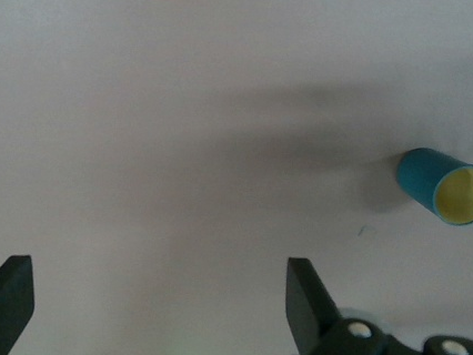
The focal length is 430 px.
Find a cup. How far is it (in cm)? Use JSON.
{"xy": [451, 186], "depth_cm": 58.7}
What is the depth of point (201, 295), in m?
0.663
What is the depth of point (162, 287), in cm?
65.8
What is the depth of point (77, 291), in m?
0.652
